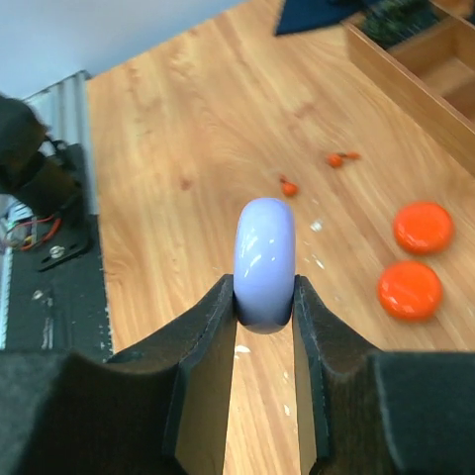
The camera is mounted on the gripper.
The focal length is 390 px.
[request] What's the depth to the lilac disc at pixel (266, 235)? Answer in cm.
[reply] ~12.7cm
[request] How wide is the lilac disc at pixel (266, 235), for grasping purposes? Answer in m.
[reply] ~0.019m
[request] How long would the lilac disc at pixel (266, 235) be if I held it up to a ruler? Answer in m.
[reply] ~0.047m
